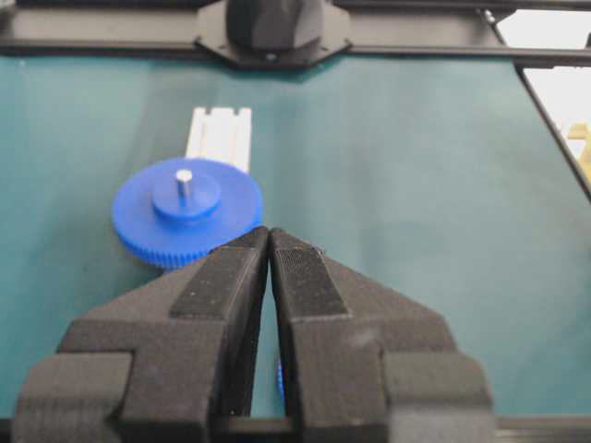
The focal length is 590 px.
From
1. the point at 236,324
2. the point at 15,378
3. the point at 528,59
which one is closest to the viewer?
the point at 236,324

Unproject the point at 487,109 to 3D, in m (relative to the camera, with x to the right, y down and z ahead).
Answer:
(0.245, -0.131, 0.711)

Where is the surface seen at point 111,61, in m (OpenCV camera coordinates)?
(-0.229, -0.207, 0.776)

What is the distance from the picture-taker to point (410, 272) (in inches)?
20.18

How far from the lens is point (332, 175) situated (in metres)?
0.612

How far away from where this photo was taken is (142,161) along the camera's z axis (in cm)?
61.5

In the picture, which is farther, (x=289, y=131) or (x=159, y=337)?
(x=289, y=131)

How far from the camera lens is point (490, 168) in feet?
2.070

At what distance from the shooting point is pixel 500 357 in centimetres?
43.1

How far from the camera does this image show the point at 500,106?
71.7cm

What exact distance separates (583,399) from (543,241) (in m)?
0.188

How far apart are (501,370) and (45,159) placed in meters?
0.483

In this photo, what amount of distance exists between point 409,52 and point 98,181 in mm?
451

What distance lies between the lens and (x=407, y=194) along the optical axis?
59.7 centimetres

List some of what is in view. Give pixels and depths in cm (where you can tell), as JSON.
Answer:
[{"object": "rail", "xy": [220, 137]}, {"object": "larger gear", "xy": [185, 217], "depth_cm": 46.1}]

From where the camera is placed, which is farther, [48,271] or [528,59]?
[528,59]

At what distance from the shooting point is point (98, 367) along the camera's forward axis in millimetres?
81
